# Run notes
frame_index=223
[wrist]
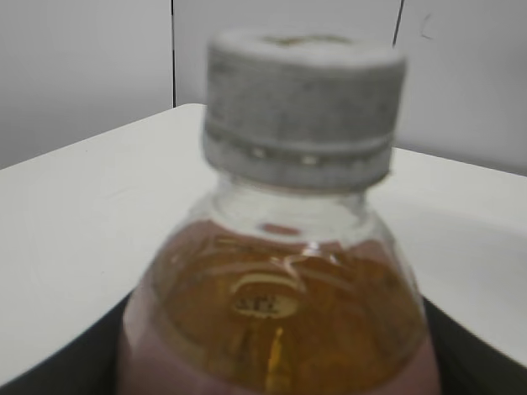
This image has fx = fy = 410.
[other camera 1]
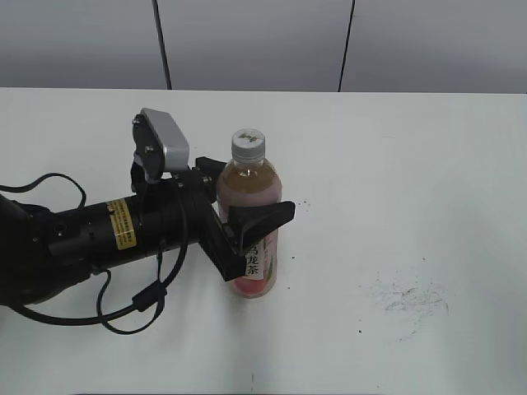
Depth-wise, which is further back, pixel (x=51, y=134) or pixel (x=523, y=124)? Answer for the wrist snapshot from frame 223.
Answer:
pixel (x=51, y=134)
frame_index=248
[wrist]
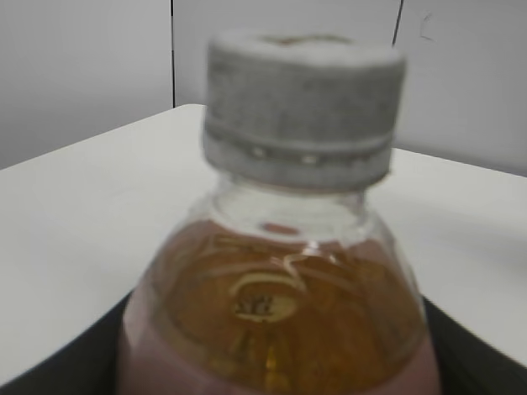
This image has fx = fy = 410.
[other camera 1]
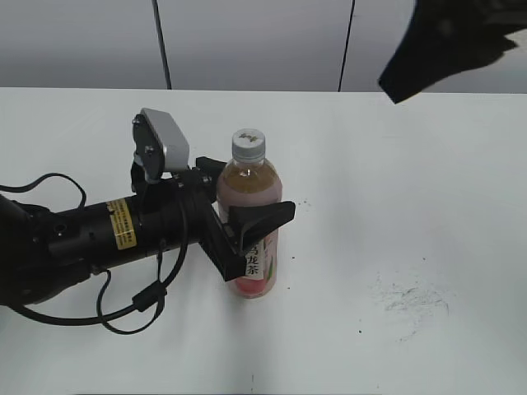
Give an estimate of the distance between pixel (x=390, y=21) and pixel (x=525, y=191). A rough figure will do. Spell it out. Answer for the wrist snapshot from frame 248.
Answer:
two hundred seventy-four millimetres
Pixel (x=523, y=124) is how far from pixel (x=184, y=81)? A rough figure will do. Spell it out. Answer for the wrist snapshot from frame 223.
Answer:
five hundred forty-six millimetres
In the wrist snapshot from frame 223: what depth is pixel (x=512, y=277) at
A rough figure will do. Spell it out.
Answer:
three hundred forty-eight millimetres
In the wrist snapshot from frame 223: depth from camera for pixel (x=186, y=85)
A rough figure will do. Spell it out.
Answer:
seven hundred sixty-four millimetres
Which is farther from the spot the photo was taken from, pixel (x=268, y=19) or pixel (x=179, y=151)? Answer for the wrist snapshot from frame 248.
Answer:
pixel (x=268, y=19)
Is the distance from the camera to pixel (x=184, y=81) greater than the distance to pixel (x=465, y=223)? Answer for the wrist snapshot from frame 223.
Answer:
yep
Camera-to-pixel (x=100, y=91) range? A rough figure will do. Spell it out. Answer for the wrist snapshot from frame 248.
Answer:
six hundred sixty-one millimetres
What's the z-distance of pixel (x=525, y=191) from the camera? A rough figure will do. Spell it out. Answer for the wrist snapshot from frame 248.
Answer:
four hundred ninety-nine millimetres
